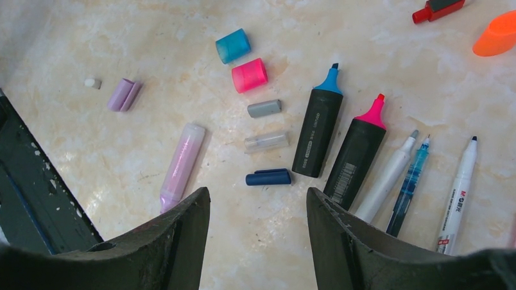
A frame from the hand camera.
What distance along the pointing axis separates the jaws from the teal pen at (416, 168)? Use a full sentence.
Only counting the approach direction, the teal pen at (416, 168) is forward of the fingertip plane by 4.6 cm.
Say how far the tool tip is from the marker at (461, 184). Tell me briefly.
Distance from the fingertips to the marker at (461, 184): 15.1 cm.
What is the forward (approach-axis) distance from the jaw tips to the pink highlighter at (172, 192)? Use a full sentence.
Counting only the direction the gripper points, the pink highlighter at (172, 192) is ahead of the jaw tips by 7.7 cm.
